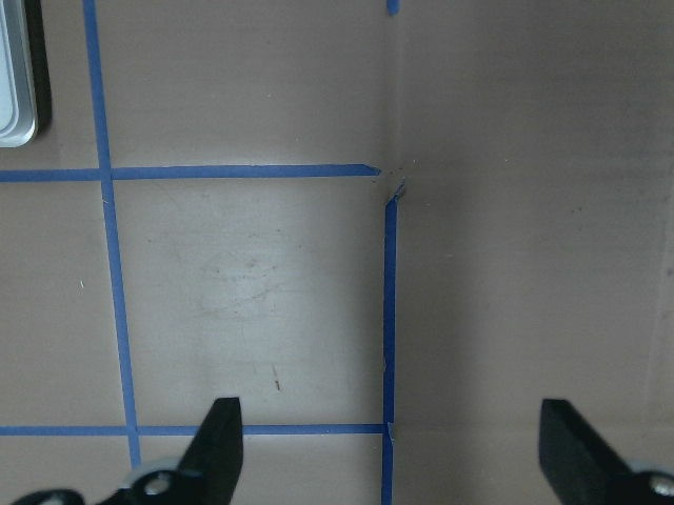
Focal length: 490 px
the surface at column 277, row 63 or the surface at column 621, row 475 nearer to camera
The surface at column 621, row 475.

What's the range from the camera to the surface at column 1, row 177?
About 40.8 cm.

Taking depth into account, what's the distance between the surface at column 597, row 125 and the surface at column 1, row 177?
About 49.9 cm.

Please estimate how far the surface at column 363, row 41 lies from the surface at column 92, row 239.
About 28.2 cm.

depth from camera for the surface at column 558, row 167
About 40.9 cm.

